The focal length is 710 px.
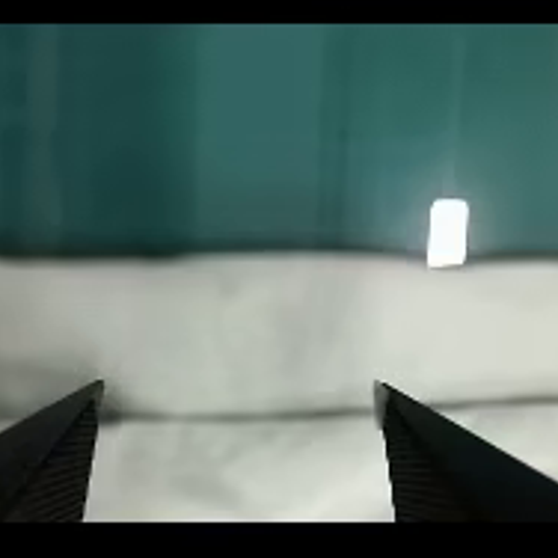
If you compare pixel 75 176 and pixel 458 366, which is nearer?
pixel 75 176

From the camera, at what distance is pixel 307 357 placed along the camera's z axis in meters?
0.266

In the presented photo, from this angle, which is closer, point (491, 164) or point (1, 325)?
point (1, 325)

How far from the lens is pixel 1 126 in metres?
0.204

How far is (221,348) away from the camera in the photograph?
0.813 ft

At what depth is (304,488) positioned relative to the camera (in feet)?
0.896

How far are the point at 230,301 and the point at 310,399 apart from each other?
0.052m

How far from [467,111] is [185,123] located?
11.7 cm

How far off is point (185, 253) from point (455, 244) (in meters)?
0.115

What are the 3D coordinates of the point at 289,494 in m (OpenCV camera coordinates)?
(0.004, 0.082, 0.271)

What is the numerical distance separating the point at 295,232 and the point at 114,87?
80mm

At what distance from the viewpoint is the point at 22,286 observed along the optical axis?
0.698ft

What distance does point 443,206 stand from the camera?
0.930ft

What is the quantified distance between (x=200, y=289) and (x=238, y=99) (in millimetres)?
65

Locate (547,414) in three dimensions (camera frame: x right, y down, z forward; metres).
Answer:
(0.120, 0.061, 0.325)

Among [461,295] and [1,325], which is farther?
[461,295]

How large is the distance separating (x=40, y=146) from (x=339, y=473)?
165mm

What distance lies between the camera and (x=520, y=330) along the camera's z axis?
1.025 feet

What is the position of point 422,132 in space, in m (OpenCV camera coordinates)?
(0.054, -0.056, 0.273)

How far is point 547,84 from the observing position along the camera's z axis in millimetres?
298

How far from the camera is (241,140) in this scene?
0.239m
